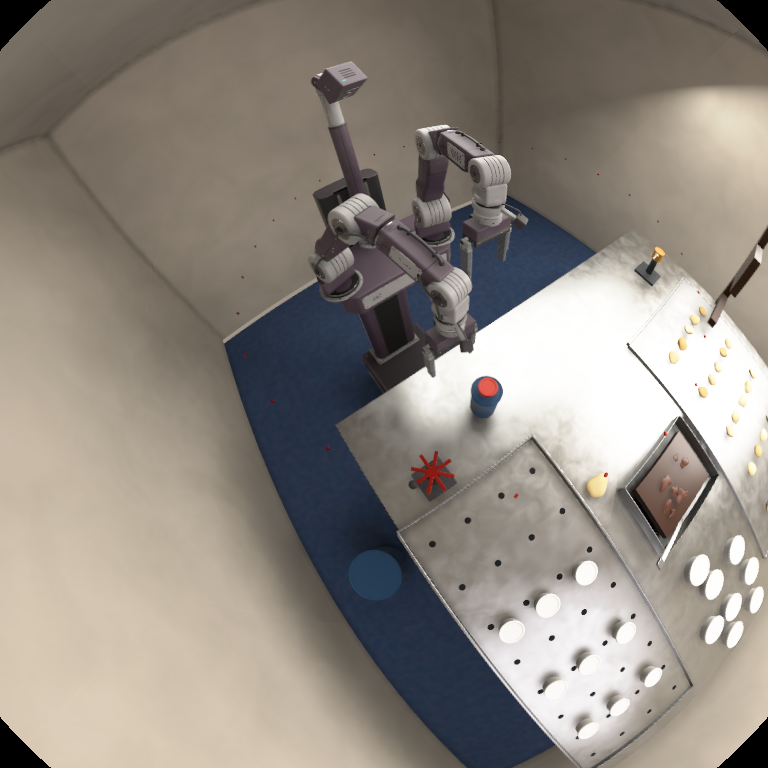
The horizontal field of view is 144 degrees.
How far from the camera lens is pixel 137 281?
52.06 inches

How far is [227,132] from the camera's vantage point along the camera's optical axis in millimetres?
1235

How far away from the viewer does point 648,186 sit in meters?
1.256

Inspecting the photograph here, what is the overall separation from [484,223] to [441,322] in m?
0.237

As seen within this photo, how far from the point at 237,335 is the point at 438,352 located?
89.52 inches

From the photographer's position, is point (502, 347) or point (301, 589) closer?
point (502, 347)

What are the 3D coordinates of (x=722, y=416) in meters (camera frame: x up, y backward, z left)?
(-0.130, -0.675, -1.351)

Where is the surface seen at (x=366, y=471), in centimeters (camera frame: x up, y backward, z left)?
(-27.1, -92.2, 5.4)

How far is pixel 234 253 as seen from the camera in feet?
6.336

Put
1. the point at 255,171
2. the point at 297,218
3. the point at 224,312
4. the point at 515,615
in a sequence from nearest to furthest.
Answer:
the point at 515,615, the point at 255,171, the point at 297,218, the point at 224,312

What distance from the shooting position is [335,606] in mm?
1375

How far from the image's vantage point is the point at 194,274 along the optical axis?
72.95 inches

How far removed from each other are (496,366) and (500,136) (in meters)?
2.709

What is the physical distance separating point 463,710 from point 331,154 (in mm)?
3612

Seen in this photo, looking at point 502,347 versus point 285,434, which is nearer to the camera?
point 502,347

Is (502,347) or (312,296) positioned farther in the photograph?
(312,296)

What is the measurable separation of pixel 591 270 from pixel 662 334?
0.431 m

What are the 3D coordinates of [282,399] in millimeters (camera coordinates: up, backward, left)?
(-108, -2048, 705)

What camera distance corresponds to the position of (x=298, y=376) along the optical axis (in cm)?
210.6

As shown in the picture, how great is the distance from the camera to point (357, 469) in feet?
5.703

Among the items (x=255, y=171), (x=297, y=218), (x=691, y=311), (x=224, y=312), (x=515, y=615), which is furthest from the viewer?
(x=224, y=312)

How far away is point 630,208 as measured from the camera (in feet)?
4.995

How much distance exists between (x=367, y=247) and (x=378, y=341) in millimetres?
632
